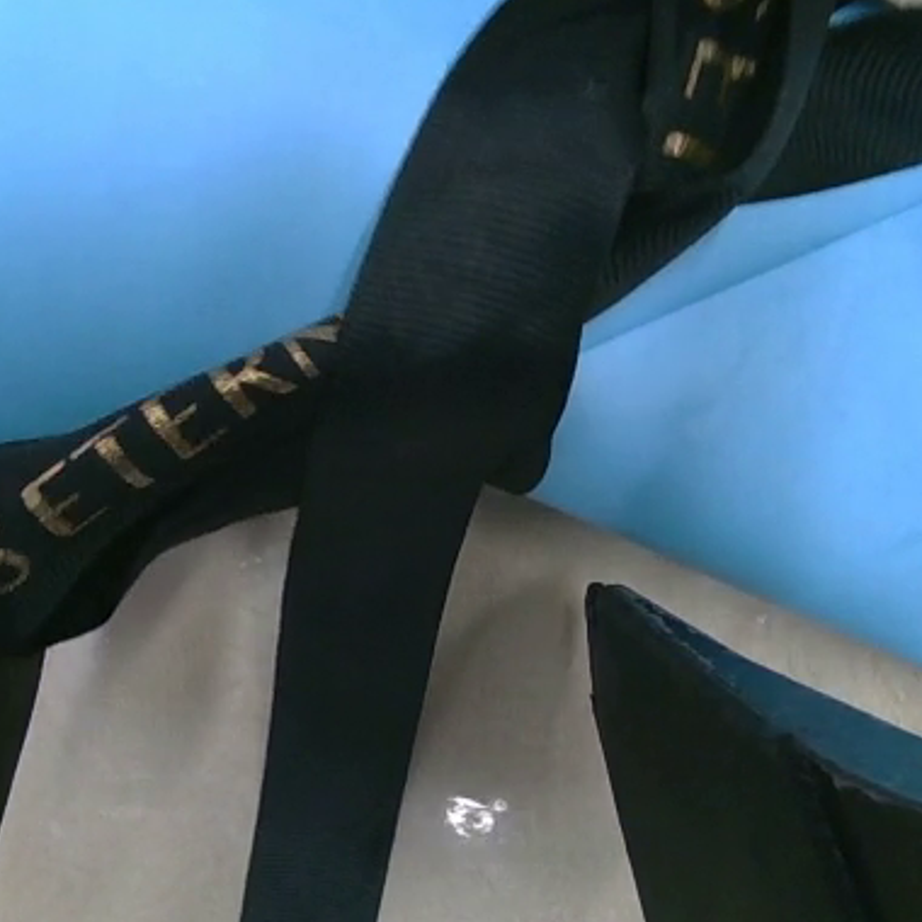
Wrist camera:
Query: What is the remaining forward travel for the fingers to reach the light blue sheet @ <40, 134>?
Result: 13 millimeters.
Query: Does the light blue sheet @ <40, 134> appear on the right-hand side relative to the gripper? Yes or no?
Result: No.
